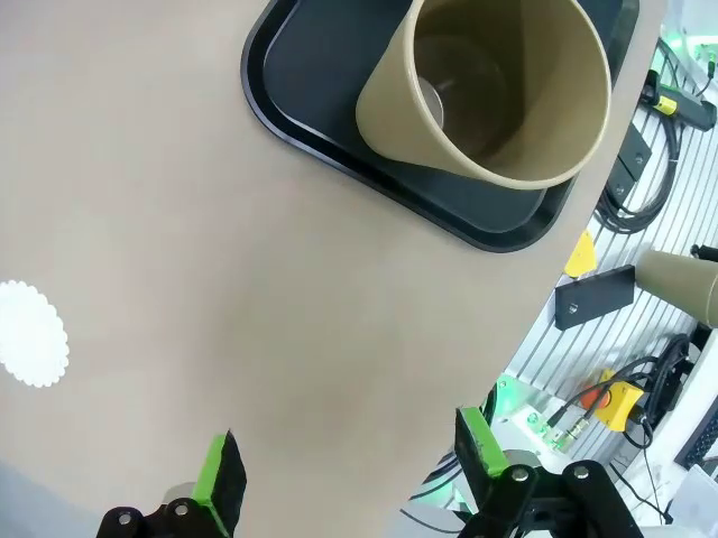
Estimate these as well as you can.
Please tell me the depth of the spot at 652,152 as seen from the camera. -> 46.8 cm
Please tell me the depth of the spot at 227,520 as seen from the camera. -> 9.5 cm
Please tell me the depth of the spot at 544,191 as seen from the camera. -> 30.0 cm
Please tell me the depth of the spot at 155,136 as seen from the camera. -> 24.0 cm
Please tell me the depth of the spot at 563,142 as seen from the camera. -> 15.0 cm
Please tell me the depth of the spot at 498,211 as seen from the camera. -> 29.7 cm
